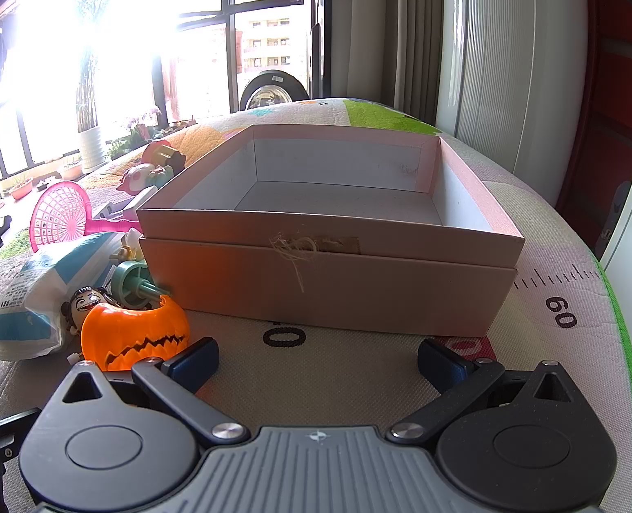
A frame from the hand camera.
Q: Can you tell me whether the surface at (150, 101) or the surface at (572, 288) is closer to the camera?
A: The surface at (572, 288) is nearer.
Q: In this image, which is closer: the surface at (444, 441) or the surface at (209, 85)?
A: The surface at (444, 441) sits closer.
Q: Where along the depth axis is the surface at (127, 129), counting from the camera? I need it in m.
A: Maybe 1.95m.
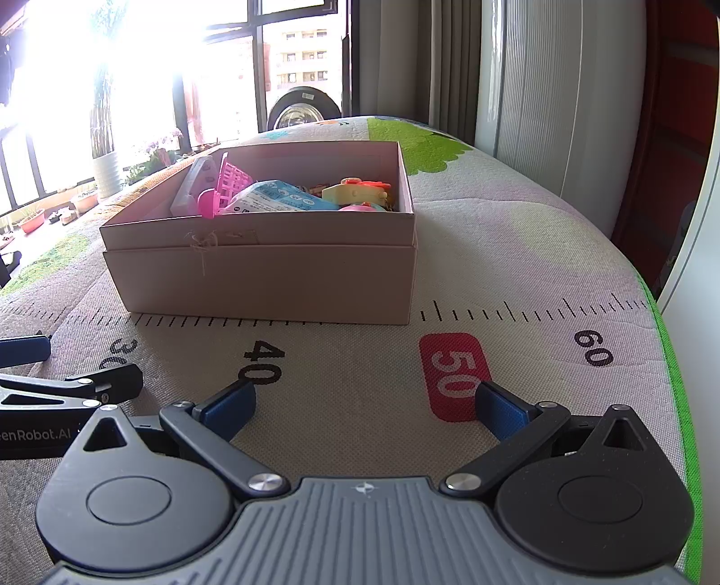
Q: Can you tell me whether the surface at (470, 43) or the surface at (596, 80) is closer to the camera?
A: The surface at (596, 80) is nearer.
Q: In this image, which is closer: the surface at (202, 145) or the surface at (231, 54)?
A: The surface at (231, 54) sits closer.
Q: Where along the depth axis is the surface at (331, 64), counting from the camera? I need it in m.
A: Maybe 2.01m.
